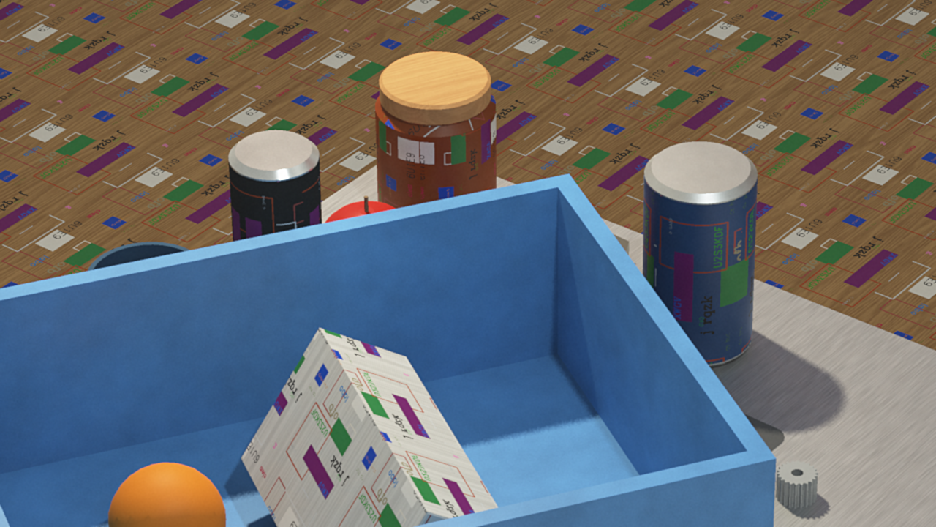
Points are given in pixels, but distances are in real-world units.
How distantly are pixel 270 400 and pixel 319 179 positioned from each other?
0.132 m

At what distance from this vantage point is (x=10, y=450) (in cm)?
219.0

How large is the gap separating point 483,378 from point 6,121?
209.0 cm

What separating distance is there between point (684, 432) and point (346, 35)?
7.793 ft

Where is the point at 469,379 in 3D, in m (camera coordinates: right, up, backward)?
(0.001, -0.068, -2.269)

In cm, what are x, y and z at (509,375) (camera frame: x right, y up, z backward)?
(2.4, -6.6, -227.2)

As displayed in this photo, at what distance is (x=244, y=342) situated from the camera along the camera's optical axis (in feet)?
7.243

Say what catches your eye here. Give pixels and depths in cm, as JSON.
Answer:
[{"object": "jar", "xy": [434, 129], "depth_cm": 236.4}]

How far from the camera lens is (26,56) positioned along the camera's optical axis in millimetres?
4400

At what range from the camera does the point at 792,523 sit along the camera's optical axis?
2154 mm

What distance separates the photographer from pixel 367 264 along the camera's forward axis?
220.9 cm

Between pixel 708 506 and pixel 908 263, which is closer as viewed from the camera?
pixel 708 506

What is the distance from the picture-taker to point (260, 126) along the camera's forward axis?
4.264m

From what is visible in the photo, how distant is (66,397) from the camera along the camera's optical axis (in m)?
2.184

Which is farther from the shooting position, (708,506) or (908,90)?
(908,90)

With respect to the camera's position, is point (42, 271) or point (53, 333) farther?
point (42, 271)

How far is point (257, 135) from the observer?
2252 mm

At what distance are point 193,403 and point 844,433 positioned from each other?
1.237 feet
